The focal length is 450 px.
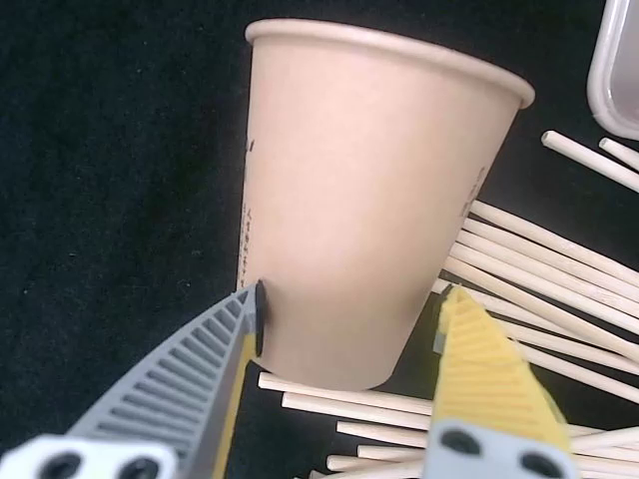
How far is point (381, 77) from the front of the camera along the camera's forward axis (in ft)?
0.312

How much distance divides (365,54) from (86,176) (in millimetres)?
111

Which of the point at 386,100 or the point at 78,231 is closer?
the point at 386,100

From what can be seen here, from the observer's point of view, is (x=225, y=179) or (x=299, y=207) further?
(x=225, y=179)

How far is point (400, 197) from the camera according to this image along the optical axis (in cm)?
10.8

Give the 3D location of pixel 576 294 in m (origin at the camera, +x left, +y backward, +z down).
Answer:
(-0.103, -0.175, 0.023)

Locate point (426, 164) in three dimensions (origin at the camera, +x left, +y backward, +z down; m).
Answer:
(-0.028, -0.106, -0.016)

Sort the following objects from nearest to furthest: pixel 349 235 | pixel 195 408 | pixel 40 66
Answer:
pixel 195 408 < pixel 349 235 < pixel 40 66

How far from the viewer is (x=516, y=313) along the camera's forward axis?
0.174 meters

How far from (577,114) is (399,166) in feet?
0.340

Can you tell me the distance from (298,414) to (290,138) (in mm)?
113

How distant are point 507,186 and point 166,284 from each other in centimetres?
12.9

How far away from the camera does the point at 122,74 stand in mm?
155

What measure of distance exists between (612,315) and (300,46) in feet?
0.525

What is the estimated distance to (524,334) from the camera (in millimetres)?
175

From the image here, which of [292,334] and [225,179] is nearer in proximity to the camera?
[292,334]

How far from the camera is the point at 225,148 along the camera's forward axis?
0.159 metres

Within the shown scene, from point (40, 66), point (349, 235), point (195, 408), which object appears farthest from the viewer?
point (40, 66)

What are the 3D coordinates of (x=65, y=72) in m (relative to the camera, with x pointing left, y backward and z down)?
(0.082, -0.154, -0.054)

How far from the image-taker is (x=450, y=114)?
0.328ft

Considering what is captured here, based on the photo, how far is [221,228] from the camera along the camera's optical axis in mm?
163

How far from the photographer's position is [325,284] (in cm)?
11.9

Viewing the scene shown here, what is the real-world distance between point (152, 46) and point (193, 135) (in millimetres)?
32
